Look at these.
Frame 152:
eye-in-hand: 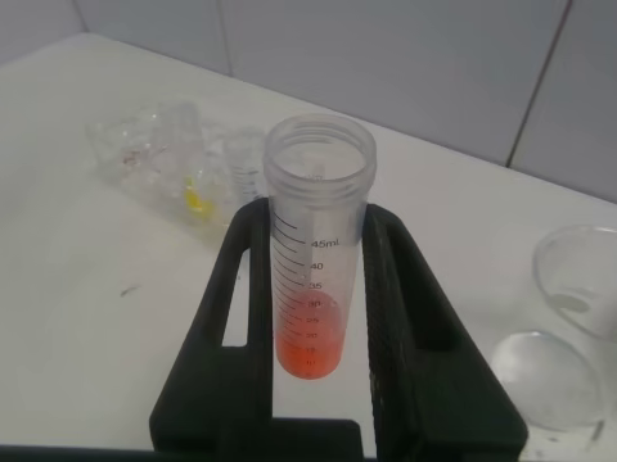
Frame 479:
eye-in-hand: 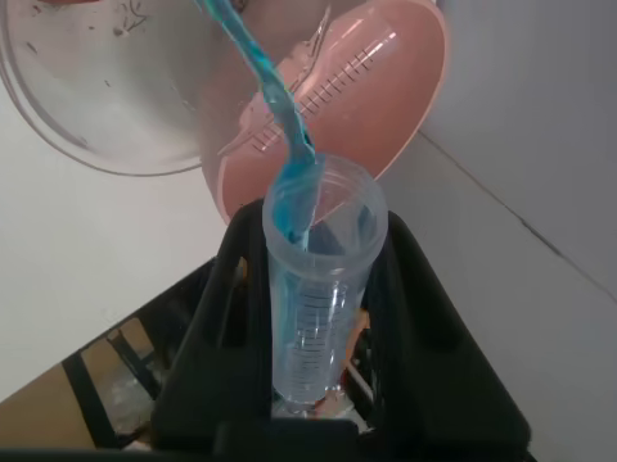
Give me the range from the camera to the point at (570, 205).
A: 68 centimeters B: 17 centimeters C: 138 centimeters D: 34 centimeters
D: 34 centimeters
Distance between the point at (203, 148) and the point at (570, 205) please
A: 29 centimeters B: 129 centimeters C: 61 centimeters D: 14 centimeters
A: 29 centimeters
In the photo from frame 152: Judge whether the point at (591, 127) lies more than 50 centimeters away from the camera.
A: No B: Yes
A: No
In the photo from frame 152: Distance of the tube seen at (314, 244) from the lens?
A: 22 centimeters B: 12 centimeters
B: 12 centimeters
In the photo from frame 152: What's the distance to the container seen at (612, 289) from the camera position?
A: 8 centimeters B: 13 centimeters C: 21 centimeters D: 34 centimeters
D: 34 centimeters
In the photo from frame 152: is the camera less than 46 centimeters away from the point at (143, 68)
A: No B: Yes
A: No
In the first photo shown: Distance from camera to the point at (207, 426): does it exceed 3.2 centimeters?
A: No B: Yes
B: Yes
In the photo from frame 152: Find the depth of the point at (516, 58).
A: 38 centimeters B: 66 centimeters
A: 38 centimeters
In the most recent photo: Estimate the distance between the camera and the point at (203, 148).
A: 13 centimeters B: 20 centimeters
B: 20 centimeters
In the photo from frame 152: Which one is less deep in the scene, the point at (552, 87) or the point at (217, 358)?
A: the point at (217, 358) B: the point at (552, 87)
A: the point at (217, 358)
